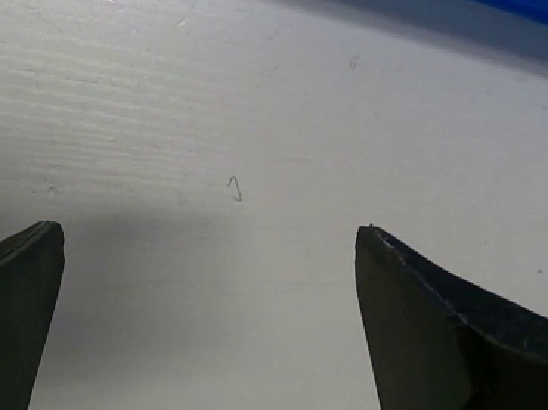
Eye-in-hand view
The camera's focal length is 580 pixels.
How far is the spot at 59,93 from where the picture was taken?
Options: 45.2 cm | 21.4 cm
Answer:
21.4 cm
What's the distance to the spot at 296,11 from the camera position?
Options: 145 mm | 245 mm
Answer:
245 mm
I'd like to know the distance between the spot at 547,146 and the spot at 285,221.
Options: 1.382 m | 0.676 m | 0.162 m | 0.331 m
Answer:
0.162 m
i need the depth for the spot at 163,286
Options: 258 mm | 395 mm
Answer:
258 mm
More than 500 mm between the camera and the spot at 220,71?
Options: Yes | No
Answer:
No
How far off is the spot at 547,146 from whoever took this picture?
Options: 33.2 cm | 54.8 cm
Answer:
33.2 cm
